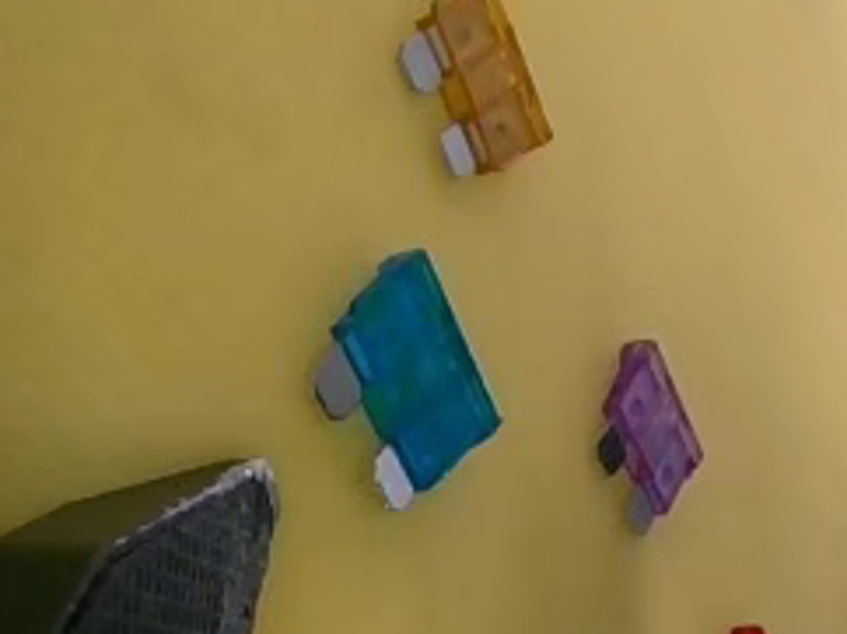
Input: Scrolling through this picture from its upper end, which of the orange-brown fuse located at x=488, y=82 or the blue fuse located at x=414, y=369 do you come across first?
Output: the orange-brown fuse
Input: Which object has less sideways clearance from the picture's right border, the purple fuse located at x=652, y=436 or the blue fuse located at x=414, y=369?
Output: the purple fuse
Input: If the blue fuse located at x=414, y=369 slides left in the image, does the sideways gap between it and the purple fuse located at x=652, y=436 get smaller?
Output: no
